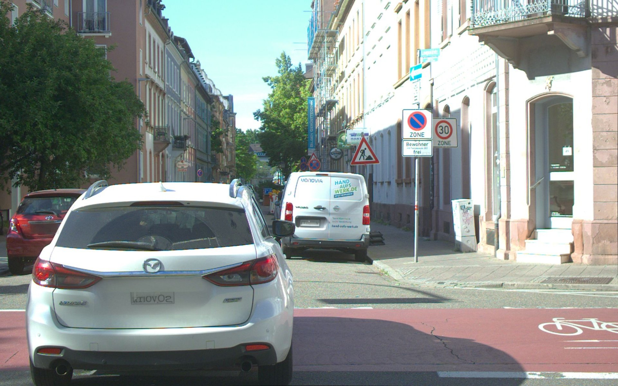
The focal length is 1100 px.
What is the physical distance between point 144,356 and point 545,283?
37.0ft

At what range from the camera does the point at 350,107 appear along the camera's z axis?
6670 centimetres

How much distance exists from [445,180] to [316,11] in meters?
35.4

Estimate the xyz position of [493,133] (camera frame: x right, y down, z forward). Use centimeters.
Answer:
(394, -118, 2332)

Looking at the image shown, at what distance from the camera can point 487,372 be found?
8.53 metres

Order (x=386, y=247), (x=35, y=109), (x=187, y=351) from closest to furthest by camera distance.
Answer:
(x=187, y=351) < (x=386, y=247) < (x=35, y=109)

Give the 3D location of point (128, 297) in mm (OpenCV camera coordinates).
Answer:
(-1081, 650, 6676)

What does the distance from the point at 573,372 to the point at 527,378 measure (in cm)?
55

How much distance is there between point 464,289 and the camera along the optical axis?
16.7 metres

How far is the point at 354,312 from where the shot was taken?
12407 mm

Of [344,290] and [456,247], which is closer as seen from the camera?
[344,290]

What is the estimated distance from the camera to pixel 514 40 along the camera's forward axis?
20.3m

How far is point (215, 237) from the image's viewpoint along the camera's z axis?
7159 millimetres

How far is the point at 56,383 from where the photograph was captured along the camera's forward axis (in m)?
6.92

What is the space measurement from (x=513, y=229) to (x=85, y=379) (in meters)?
15.1

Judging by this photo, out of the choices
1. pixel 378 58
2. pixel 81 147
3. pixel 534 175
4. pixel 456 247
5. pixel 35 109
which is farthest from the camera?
pixel 378 58

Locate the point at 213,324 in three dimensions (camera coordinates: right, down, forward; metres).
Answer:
(-0.57, 0.82, 6.72)

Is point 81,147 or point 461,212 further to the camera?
point 81,147

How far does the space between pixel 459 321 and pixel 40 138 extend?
22538 millimetres

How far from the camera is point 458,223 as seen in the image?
27.6 metres

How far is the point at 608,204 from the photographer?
19.0 m

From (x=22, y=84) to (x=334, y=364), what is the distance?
25725 millimetres
